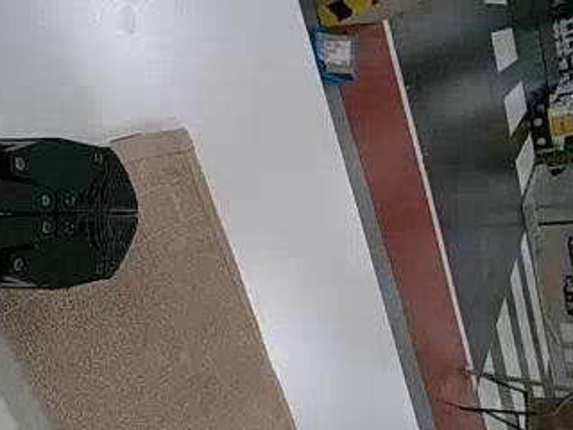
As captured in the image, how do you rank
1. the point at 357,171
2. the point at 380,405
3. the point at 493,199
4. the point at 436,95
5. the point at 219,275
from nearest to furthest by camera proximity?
the point at 219,275 < the point at 380,405 < the point at 357,171 < the point at 436,95 < the point at 493,199

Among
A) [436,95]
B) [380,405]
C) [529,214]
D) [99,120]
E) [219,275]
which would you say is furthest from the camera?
[529,214]

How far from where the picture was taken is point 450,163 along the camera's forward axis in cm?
352.2

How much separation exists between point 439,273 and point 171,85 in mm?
3042

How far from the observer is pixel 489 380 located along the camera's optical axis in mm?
3665

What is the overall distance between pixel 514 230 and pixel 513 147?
1381mm

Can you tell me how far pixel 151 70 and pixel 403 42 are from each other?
306.5cm

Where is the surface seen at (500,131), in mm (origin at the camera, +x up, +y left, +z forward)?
(1143, -2926, 5428)

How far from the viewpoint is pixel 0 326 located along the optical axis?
0.670 feet

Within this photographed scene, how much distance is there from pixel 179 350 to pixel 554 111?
8855 millimetres

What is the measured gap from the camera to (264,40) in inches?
15.94

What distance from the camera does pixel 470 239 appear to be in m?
3.773

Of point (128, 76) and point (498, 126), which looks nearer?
point (128, 76)

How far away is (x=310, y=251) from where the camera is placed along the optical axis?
43.2 cm

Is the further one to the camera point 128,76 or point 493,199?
point 493,199

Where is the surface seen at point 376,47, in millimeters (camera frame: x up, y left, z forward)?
(1097, -589, 2556)

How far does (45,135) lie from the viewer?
0.238 m

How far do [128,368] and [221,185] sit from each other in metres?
0.165

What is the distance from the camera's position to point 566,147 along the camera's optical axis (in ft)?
24.398

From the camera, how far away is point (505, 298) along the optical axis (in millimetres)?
4626

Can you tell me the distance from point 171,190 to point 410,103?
294.1 centimetres

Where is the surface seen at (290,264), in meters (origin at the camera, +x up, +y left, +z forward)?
(-0.051, -0.004, 0.406)

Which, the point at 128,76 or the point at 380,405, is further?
the point at 380,405
